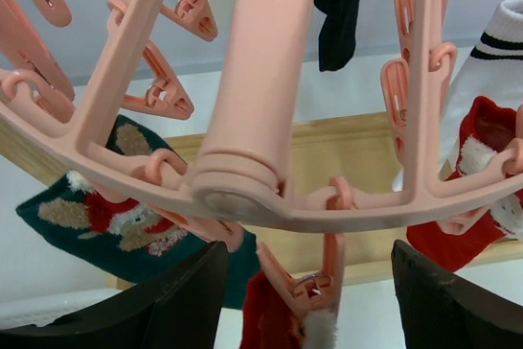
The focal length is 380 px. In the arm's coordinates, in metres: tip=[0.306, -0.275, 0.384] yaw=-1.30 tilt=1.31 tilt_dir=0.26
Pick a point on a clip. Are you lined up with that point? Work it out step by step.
Clip: pixel (193, 14)
Spot straight below the gripper: (306, 250)
Error right in the image ≈ -0.064 m
Error up in the image ≈ 0.139 m
Image right, in the arm's axes = (cos(yaw), sin(yaw)) = (cos(-1.30), sin(-1.30)) = (0.267, -0.964)
Image up, in the arm's axes = (-sin(yaw), cos(yaw)) = (0.964, 0.267)
Move = error right × image right + error up × image up = -0.064 × (0.267, -0.964) + 0.139 × (0.964, 0.267) = (0.117, 0.099) m
New position = tip + move = (0.306, -0.275) + (0.117, 0.099) = (0.423, -0.176) m
Length of the move = √(0.117² + 0.099²) = 0.153 m
Lined up (within 0.02 m)? 0.153 ≥ 0.02, so no
